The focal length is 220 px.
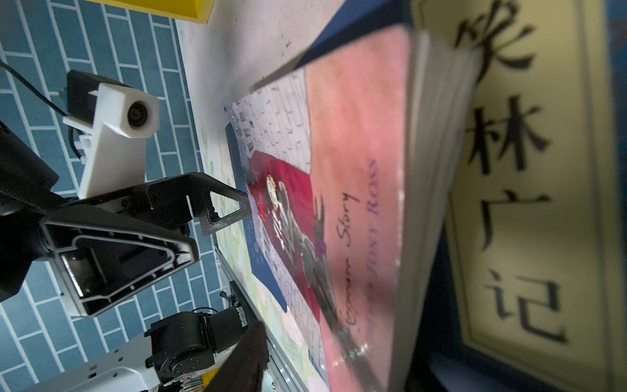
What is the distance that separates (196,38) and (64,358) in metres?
0.717

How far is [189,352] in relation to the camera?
13.33 inches

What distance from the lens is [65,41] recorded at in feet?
1.473

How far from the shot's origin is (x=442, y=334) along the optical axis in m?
0.074

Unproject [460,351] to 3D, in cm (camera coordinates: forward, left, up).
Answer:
(7.0, -4.6, -4.4)

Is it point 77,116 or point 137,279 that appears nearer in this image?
point 137,279

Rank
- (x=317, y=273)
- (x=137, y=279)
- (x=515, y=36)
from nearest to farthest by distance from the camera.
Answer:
(x=515, y=36) < (x=317, y=273) < (x=137, y=279)

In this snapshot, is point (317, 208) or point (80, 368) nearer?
point (317, 208)

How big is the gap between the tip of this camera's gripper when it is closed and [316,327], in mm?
33

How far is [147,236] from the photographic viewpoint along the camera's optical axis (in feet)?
0.440

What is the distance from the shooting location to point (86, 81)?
0.530 feet

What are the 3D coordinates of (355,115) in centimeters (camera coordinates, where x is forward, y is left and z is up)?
(6.1, -1.1, 2.2)

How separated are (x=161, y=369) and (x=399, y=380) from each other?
396mm

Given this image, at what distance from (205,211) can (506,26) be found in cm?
24.7

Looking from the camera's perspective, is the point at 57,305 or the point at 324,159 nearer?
the point at 324,159

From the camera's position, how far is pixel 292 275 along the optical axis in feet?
0.494

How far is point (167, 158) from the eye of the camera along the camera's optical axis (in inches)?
22.53

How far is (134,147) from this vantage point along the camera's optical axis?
17.4 cm

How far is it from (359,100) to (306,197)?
0.050m

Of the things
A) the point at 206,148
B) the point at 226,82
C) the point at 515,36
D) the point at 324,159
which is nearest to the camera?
the point at 515,36

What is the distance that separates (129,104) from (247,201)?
0.395 ft

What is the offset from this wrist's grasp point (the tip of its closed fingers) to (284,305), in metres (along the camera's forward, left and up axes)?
(0.151, 0.036, -0.057)

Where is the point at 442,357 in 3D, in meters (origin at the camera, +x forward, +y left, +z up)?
(0.075, -0.043, -0.049)

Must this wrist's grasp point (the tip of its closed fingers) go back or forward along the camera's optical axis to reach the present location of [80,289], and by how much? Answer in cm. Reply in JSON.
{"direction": "forward", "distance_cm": 2.9}

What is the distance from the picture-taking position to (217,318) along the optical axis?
39.0 cm

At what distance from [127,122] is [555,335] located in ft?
0.751

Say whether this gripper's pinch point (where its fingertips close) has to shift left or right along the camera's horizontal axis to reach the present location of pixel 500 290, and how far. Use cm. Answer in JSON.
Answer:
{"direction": "right", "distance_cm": 4.7}
